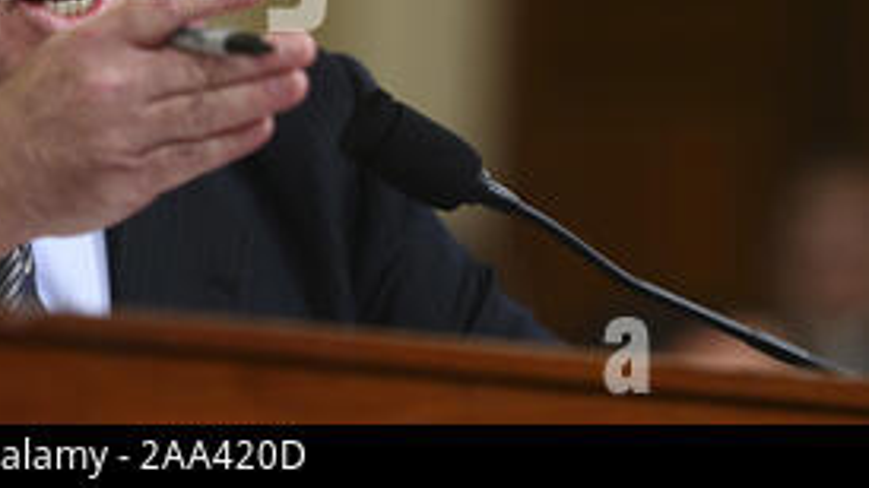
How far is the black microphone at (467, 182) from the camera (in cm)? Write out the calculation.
Opposite edges: (361, 95), (826, 374)
Real size parallel to the image plane ~ 21.4 cm
Size in pixels = sqrt((826 - 361)**2 + (374 - 95)**2) = 542 px
Focal length ~ 13000 px
Distance = focal length * real size / size in pixels = 13000 * 21.4 / 542 = 513.3 cm
